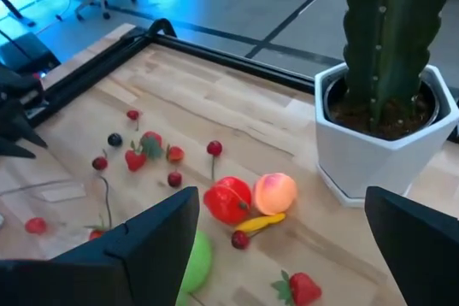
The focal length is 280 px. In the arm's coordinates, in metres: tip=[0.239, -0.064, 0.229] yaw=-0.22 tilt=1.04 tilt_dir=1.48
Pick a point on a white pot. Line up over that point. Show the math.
White pot: pixel (385, 126)
Spot straight below the gripper: (321, 304)
Error right in the image ≈ 0.084 m
Error up in the image ≈ 0.137 m
Image right, in the arm's axes = (cos(yaw), sin(yaw)) = (cos(-0.22), sin(-0.22)) = (0.976, -0.218)
Image up, in the arm's axes = (-sin(yaw), cos(yaw)) = (0.218, 0.976)
Move = error right × image right + error up × image up = 0.084 × (0.976, -0.218) + 0.137 × (0.218, 0.976) = (0.112, 0.115) m
Goal = tip + move = (0.239, -0.064) + (0.112, 0.115) = (0.351, 0.051) m
Length of the move = √(0.112² + 0.115²) = 0.161 m
Lined up already (within 0.02 m)? 0.161 ≥ 0.02, so no
